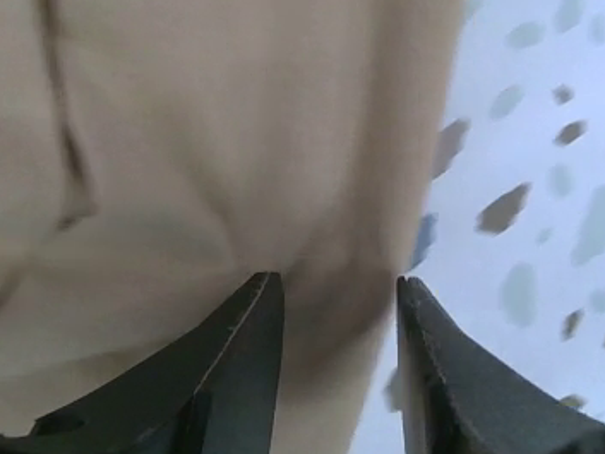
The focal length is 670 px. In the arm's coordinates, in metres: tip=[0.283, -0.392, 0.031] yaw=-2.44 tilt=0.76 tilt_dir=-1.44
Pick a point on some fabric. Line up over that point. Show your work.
Fabric: pixel (141, 2)
Going straight down, the gripper lands at: (308, 264)
Error right in the picture ≈ -0.036 m
Error up in the picture ≈ 0.060 m
Picture right, in the arm's axes = (cos(yaw), sin(yaw)) = (cos(-2.44), sin(-2.44)) = (-0.764, -0.645)
Picture up, in the arm's axes = (-sin(yaw), cos(yaw)) = (0.645, -0.764)
Move = error right × picture right + error up × picture up = -0.036 × (-0.764, -0.645) + 0.060 × (0.645, -0.764) = (0.066, -0.023) m
Goal = tip + move = (0.283, -0.392) + (0.066, -0.023) = (0.349, -0.415) m
Distance to move = √(0.066² + (-0.023)²) = 0.070 m
Lined up to begin with (within 0.02 m)? 0.070 ≥ 0.02, so no
